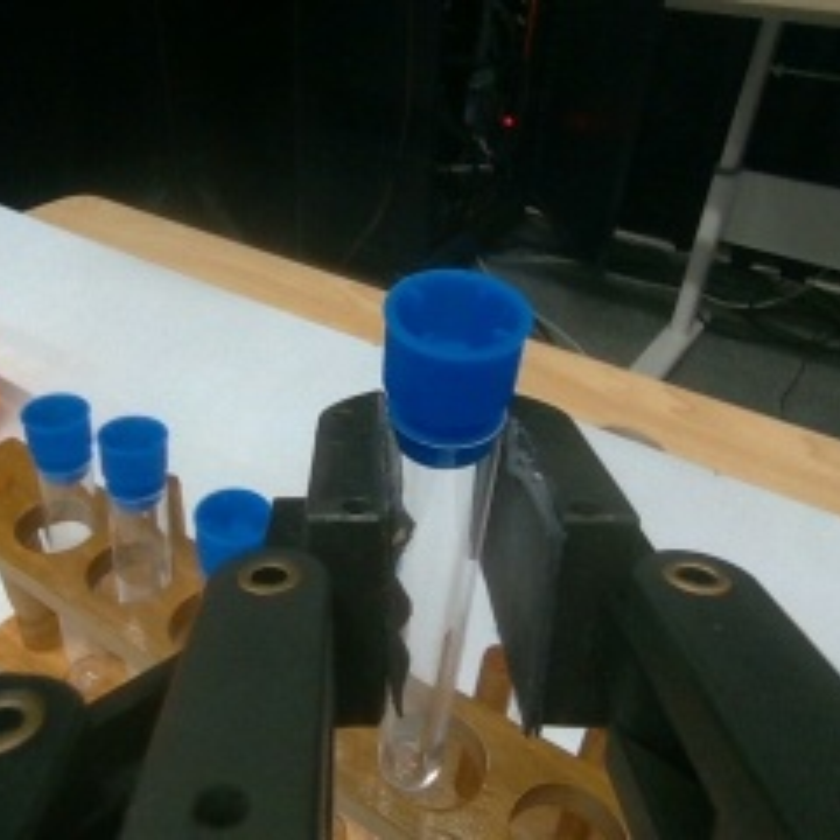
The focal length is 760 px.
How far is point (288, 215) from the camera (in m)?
1.665
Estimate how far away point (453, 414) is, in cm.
7.1
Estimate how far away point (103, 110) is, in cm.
154.9
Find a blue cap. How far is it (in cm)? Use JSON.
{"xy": [460, 316], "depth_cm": 7.3}
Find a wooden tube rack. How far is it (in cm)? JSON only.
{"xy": [516, 792], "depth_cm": 15.3}
